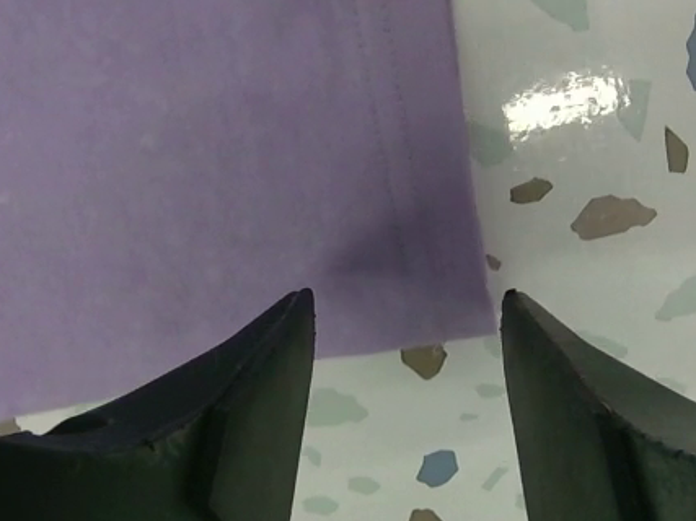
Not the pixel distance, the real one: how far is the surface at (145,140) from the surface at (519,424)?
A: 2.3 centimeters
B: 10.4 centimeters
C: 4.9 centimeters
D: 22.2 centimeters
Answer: B
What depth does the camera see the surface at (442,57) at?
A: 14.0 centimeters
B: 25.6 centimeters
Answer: A
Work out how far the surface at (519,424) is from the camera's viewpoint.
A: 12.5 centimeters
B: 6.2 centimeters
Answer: A
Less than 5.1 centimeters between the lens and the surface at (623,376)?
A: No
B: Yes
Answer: A
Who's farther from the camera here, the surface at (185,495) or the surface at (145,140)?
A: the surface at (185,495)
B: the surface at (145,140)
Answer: B
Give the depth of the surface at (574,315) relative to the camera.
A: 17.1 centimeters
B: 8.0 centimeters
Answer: A
